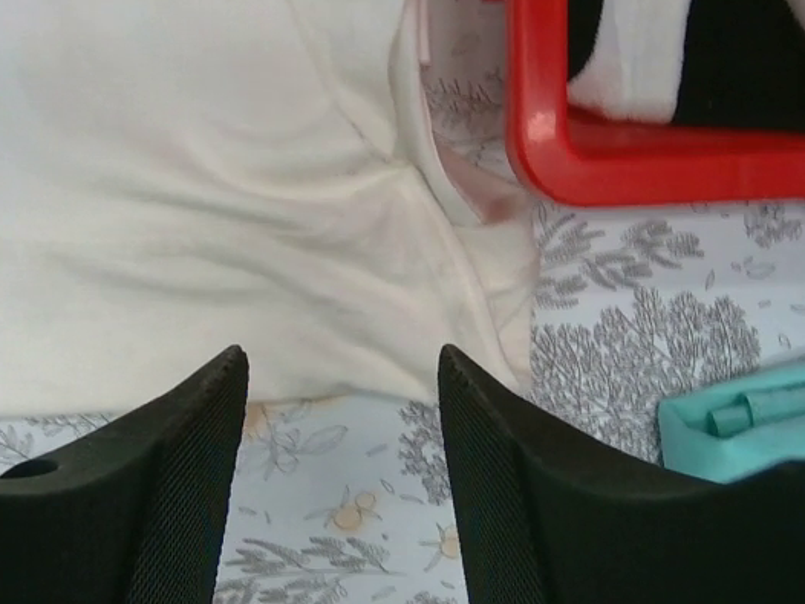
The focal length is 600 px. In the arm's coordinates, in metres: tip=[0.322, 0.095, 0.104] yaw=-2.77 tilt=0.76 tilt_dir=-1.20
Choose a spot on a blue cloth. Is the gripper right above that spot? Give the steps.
Blue cloth: pixel (729, 430)
Spot straight below the gripper: (345, 302)
Offset right in the picture ≈ 0.150 m
Offset up in the picture ≈ -0.049 m
Picture right, in the arm's axes = (cos(yaw), sin(yaw)) = (cos(-2.77), sin(-2.77)) = (-0.932, -0.363)
Picture up, in the arm's axes = (-sin(yaw), cos(yaw)) = (0.363, -0.932)
Move = offset right * picture right + offset up * picture up = 0.150 * (-0.932, -0.363) + (-0.049) * (0.363, -0.932) = (-0.158, -0.009) m
Goal = tip + move = (0.322, 0.095) + (-0.158, -0.009) = (0.164, 0.086) m
Distance to move = sqrt((-0.158)^2 + (-0.009)^2) = 0.158 m
Lined up (within 0.02 m)? 0.158 >= 0.02, so no
